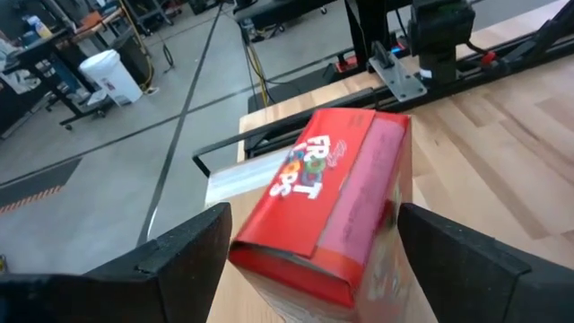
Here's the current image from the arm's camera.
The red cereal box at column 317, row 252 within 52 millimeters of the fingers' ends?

Yep.

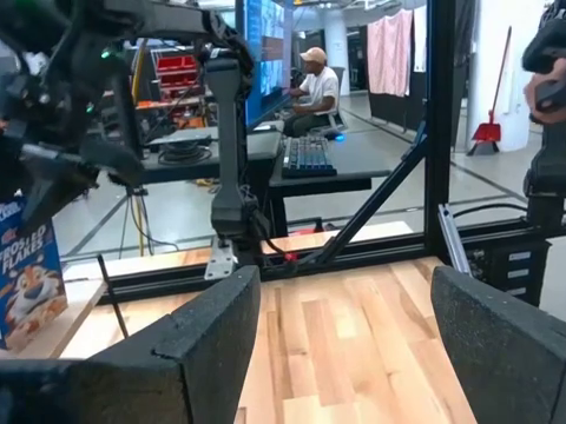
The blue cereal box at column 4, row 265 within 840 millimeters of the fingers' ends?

Yep.

